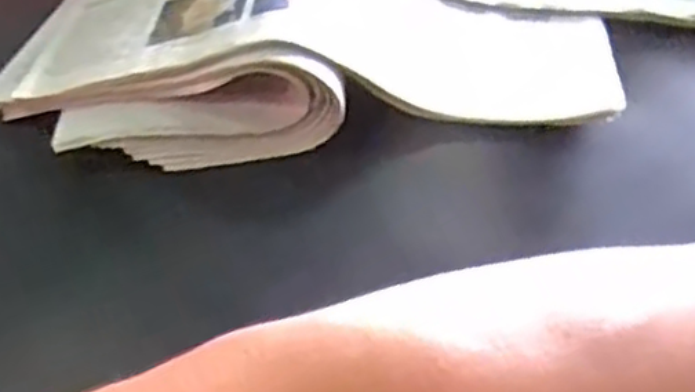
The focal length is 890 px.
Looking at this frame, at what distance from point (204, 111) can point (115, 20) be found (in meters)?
0.100

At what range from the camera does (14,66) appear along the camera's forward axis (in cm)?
48.4

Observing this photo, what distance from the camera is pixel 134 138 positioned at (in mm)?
422

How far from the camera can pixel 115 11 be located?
48.5 cm

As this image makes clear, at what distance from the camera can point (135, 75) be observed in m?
0.431

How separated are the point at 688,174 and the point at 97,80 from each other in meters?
0.290

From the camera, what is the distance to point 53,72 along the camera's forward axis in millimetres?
462

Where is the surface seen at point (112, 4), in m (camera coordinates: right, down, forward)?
(-0.133, -0.108, 0.490)

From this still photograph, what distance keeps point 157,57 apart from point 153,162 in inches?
2.17

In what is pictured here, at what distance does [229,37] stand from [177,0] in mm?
64

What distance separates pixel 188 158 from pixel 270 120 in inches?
1.74

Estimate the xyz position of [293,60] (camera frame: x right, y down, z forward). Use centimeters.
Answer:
(-2.5, -6.3, 40.8)

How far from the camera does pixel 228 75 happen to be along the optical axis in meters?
0.414

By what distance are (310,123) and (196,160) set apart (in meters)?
0.058

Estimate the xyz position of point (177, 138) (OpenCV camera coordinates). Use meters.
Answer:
(-0.082, -0.028, 0.423)

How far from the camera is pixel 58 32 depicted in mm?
494

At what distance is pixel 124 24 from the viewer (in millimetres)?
471

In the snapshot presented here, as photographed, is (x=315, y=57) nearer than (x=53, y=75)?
Yes

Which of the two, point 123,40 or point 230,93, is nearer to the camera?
point 230,93

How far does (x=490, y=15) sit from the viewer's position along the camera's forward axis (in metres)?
0.487
